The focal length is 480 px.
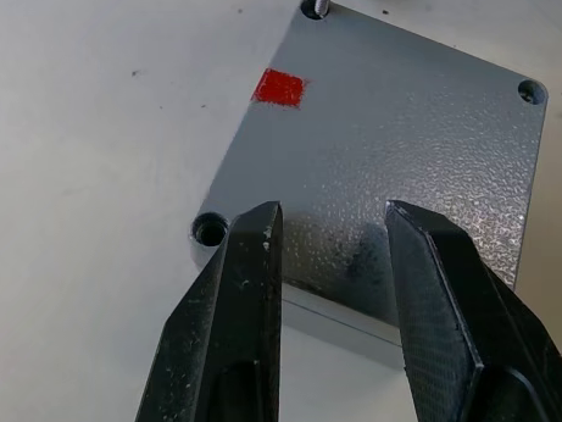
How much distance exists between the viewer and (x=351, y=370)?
0.437 feet

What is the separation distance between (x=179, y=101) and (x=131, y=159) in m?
0.03

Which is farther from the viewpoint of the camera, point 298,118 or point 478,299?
point 298,118

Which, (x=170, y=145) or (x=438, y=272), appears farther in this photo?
(x=170, y=145)

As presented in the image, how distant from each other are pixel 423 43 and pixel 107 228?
0.11m

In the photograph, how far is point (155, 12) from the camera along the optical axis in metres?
0.18

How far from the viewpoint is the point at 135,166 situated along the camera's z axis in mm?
157

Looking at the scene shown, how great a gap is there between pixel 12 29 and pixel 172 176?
8.3 cm

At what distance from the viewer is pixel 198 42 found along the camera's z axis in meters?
0.18

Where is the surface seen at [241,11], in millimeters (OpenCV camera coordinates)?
(-15, -79, 185)

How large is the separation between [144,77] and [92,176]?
41 millimetres

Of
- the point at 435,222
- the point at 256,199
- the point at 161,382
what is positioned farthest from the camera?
the point at 256,199

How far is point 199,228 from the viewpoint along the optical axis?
10.4 centimetres

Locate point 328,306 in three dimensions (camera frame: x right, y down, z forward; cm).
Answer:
(1.0, 2.0, 10.4)

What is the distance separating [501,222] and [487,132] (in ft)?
0.08

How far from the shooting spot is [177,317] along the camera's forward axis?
69 mm

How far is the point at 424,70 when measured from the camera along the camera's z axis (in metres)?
0.12

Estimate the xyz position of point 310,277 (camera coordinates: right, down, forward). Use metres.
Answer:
(0.006, 0.014, 0.101)

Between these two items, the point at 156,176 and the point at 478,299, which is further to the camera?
the point at 156,176

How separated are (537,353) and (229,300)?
1.59 inches

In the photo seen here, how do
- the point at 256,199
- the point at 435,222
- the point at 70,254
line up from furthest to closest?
the point at 70,254, the point at 256,199, the point at 435,222

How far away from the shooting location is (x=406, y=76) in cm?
12.1

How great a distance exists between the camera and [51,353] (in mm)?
136
